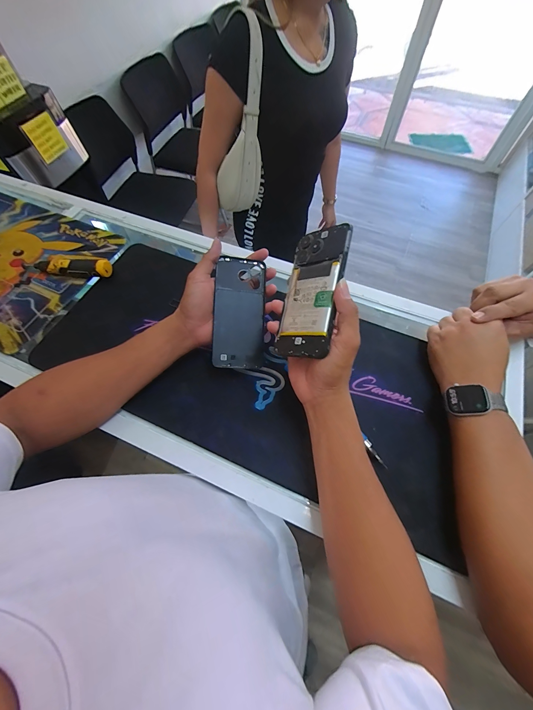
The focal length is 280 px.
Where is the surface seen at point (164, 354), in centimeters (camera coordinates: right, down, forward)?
(-14.2, -0.1, 38.8)

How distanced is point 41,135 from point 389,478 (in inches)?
48.63

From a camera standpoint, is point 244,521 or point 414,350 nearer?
point 244,521

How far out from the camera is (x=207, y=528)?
0.27 metres

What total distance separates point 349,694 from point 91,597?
7.35 inches

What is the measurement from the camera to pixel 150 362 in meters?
0.38

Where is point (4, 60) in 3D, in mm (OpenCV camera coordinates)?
(-603, -677, 641)

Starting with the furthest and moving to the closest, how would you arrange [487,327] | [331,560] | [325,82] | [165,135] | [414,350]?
[165,135] → [325,82] → [414,350] → [487,327] → [331,560]

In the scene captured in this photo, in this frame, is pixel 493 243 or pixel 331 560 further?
pixel 493 243

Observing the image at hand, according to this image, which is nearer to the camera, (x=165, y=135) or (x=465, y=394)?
(x=465, y=394)

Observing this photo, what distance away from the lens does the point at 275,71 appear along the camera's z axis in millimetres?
610

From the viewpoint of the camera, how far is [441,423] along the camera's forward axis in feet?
1.28

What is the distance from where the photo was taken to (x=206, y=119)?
2.288ft

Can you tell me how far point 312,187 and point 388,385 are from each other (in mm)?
739

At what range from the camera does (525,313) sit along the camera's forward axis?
38.5 cm

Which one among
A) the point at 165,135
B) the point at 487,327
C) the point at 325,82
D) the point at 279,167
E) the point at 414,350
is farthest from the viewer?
the point at 165,135

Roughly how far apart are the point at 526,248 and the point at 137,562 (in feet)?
7.01

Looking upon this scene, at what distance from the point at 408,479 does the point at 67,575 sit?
0.36 metres

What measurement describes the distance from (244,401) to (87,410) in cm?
20.3

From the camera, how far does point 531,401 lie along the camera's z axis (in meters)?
0.93

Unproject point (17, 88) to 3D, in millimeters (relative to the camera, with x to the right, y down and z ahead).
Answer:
(-639, -684, 715)

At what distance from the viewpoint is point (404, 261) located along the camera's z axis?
6.087 ft

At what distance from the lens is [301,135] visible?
739mm
